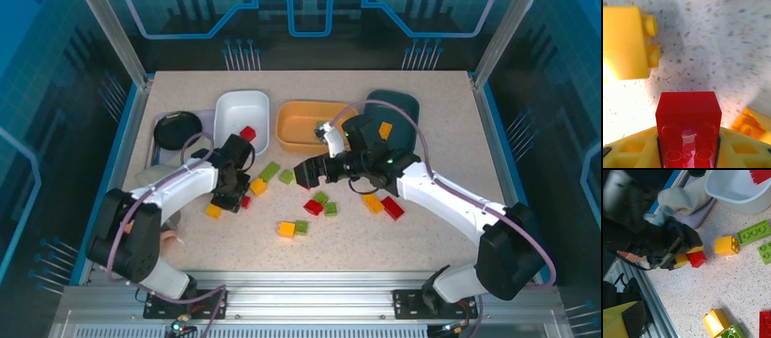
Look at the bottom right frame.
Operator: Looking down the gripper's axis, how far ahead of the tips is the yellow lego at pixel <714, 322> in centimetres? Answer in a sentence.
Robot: Projected onto the approach axis, the distance from the fingertips to the yellow lego at pixel <714, 322> comes to 10.3 cm.
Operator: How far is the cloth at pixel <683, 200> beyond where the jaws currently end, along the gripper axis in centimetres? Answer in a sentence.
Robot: The approach-axis offset between the TCP and the cloth at pixel <683, 200> is 36.8 cm.
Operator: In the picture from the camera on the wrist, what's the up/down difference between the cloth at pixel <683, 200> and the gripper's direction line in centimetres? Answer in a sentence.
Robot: Aligning the fingers with the cloth at pixel <683, 200>, as seen in the wrist camera, takes a vertical move of 4.1 cm up.
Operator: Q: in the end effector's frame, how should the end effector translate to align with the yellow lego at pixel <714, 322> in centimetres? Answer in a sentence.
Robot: To line the gripper up with the yellow lego at pixel <714, 322>, it should move 1.4 cm right and 14.6 cm down.
